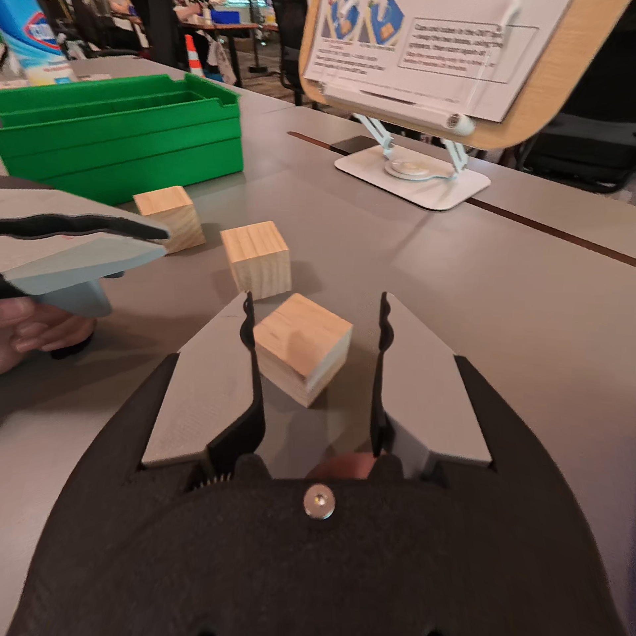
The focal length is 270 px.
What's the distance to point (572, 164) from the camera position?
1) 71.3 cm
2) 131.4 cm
2)
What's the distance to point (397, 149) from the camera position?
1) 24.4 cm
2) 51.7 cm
2)
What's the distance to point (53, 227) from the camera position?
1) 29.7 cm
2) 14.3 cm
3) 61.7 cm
2)
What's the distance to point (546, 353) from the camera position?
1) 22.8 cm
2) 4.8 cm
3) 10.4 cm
1)
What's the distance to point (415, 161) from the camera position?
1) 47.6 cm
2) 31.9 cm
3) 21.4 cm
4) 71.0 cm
1)
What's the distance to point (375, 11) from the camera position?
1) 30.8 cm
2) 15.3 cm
1)
